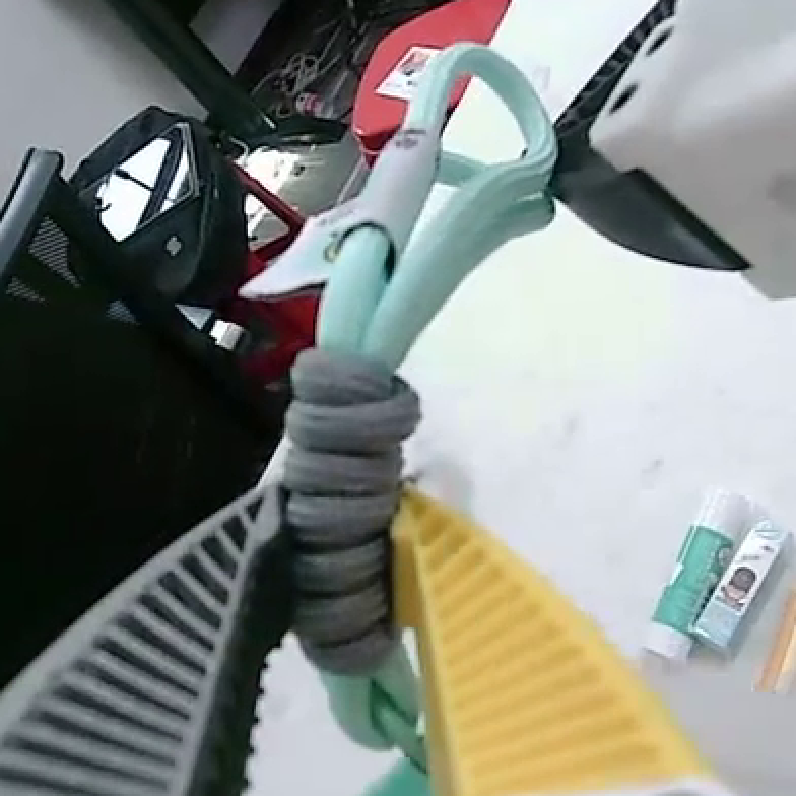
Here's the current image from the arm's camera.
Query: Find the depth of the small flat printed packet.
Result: Depth: 0.390 meters.
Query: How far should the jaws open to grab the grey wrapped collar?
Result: Something like 0.014 meters.
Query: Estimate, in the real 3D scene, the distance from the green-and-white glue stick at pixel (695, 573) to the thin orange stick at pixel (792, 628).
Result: approx 0.043 meters
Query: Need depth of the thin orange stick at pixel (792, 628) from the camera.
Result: It's roughly 0.384 meters from the lens.
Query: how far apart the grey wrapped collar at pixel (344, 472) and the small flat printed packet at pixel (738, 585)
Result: About 0.320 meters, straight-line.
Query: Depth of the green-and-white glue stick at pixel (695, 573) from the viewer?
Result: Estimated at 0.401 meters.
